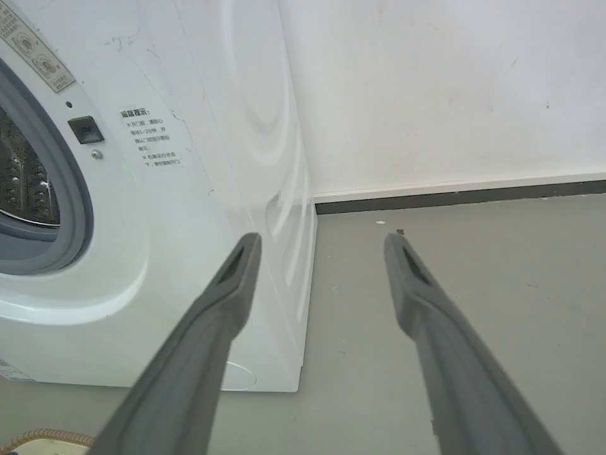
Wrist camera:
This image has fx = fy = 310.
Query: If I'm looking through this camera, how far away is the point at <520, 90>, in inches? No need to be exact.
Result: I'd say 25 in.
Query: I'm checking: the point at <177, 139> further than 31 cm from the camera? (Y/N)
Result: N.
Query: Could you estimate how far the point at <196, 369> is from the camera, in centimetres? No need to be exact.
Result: The point at <196, 369> sits about 7 cm away.
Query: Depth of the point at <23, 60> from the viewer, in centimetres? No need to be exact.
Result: 23 cm, roughly.
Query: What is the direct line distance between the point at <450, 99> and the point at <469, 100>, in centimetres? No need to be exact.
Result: About 4 cm, straight-line.
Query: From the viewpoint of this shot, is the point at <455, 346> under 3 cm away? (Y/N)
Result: N.
